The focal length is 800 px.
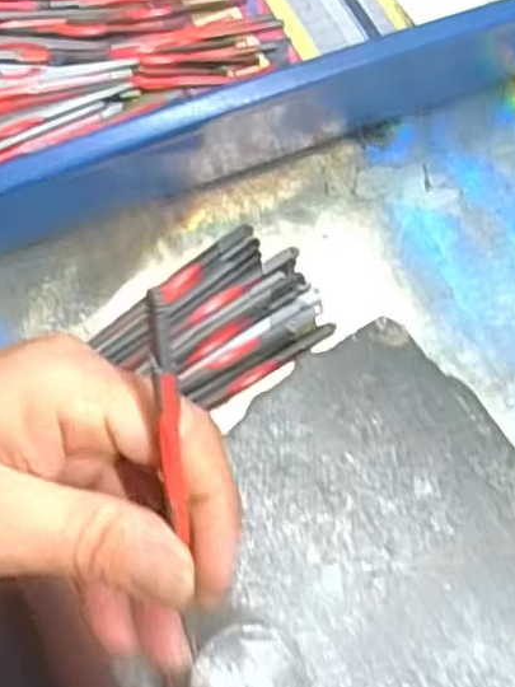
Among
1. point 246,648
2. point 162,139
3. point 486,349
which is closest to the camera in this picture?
point 246,648

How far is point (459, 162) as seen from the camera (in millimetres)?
402

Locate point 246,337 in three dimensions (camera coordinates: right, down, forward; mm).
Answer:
(-5, -4, 355)

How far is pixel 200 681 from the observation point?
243 mm

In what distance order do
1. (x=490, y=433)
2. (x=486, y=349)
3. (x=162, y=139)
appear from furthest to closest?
(x=486, y=349)
(x=162, y=139)
(x=490, y=433)

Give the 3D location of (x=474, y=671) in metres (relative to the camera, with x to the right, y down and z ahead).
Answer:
(0.066, 0.098, 0.266)

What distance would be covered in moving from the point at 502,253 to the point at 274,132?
0.413 feet

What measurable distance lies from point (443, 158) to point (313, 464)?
19.3 centimetres

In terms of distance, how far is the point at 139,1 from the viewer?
41.8 centimetres

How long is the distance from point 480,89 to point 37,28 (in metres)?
0.236

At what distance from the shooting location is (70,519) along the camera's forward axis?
214 millimetres

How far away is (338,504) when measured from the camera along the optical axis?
0.282 metres

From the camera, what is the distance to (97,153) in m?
0.315

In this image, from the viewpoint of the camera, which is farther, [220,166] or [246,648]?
[220,166]

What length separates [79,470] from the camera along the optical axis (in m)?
0.236

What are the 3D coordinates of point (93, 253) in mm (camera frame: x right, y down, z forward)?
(-79, -44, 379)

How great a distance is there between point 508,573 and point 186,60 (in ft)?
0.924

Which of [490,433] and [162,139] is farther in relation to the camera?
[162,139]

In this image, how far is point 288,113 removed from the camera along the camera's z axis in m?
0.394

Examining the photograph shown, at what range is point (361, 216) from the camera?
0.389m

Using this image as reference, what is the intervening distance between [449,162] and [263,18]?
129 mm

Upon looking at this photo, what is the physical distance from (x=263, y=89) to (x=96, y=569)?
0.203 m
